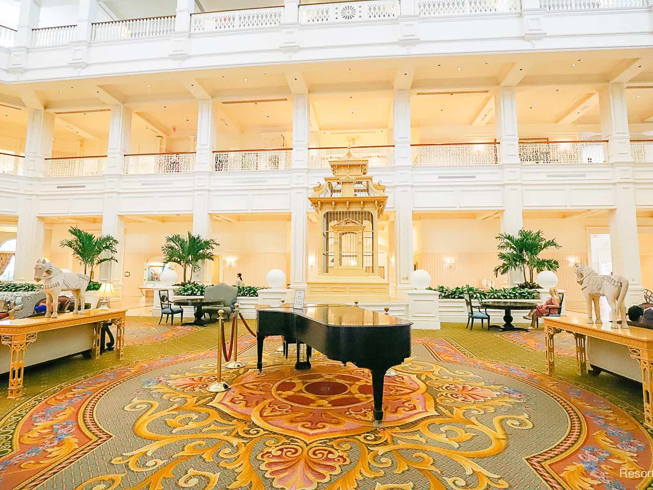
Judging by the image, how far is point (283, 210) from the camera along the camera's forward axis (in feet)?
35.7

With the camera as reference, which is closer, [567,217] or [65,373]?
[65,373]

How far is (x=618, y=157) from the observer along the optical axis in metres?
10.1

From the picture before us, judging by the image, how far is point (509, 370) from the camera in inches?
169

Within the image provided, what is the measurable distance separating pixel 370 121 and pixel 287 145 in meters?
3.71

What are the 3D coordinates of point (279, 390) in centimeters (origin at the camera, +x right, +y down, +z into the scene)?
(-47, 146, 342)

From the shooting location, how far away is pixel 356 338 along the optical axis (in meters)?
2.69

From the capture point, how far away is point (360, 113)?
13.3 meters

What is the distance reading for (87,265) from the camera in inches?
497

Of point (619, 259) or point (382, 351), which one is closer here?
point (382, 351)

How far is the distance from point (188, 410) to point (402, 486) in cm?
191

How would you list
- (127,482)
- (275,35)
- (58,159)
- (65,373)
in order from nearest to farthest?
(127,482), (65,373), (275,35), (58,159)

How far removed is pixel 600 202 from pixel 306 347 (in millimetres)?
10514

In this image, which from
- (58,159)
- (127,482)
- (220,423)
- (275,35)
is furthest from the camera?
(58,159)

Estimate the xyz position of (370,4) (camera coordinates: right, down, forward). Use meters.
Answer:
(1.28, -7.02, 9.94)

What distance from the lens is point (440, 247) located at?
13.5m

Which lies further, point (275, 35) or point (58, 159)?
point (58, 159)

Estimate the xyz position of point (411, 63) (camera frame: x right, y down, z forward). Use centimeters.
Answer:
(241, -517, 969)

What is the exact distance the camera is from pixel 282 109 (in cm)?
1326

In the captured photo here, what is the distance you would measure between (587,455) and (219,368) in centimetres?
310

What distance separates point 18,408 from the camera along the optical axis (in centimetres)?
290

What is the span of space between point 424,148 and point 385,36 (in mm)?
3452

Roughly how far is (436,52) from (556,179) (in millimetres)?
5216
